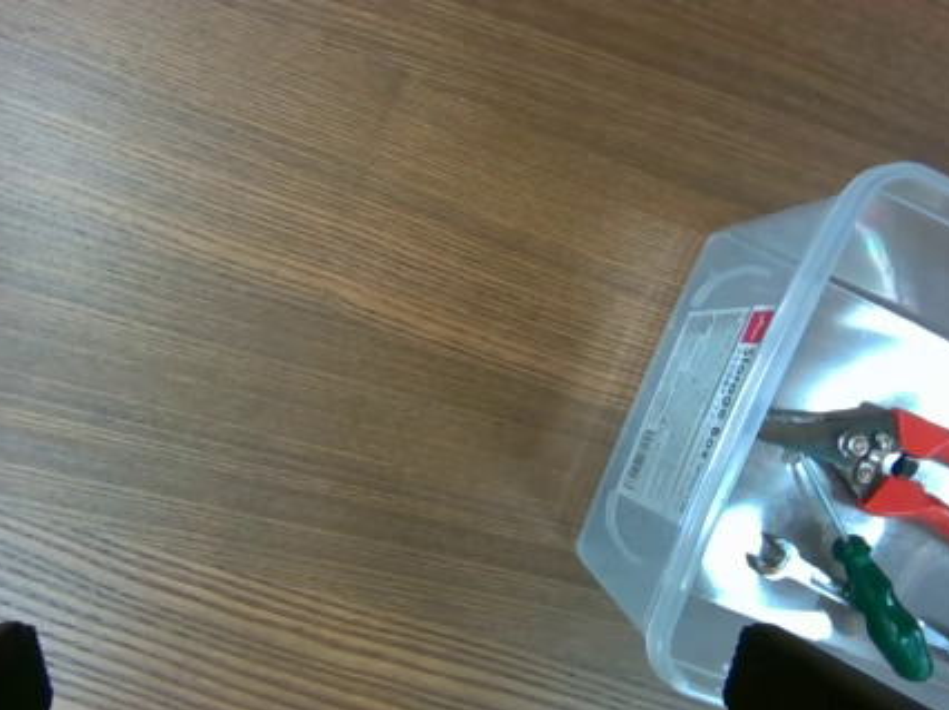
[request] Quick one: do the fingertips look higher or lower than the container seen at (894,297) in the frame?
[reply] lower
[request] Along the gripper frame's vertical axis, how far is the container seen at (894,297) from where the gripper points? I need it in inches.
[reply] 1.2in down
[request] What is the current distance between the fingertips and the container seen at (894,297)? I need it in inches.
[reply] 13.6in
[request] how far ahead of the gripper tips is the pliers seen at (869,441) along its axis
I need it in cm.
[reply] 21.9cm
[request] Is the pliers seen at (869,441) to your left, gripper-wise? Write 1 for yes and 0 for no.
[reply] 0
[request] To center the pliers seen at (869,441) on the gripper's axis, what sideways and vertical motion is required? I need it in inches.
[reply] 8.7in right, 3.5in down
